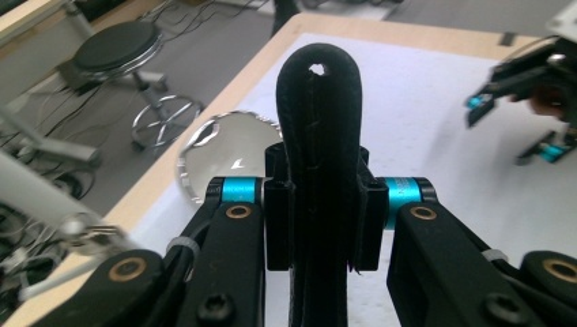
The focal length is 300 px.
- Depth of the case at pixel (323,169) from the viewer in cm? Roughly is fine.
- Roughly 8 cm.
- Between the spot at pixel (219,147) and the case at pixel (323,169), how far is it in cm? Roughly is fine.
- I'd say 31 cm.
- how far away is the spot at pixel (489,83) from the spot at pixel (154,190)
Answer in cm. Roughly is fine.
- I'd say 47 cm.
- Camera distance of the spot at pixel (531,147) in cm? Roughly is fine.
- 37 cm.
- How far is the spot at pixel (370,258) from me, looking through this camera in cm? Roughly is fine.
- The camera is 9 cm from the spot at pixel (370,258).
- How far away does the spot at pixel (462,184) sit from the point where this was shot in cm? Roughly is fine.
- It's about 37 cm away.
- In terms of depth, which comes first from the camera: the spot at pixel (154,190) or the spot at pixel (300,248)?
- The spot at pixel (300,248), I think.
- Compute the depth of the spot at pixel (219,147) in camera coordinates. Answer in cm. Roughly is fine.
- Its depth is about 37 cm.
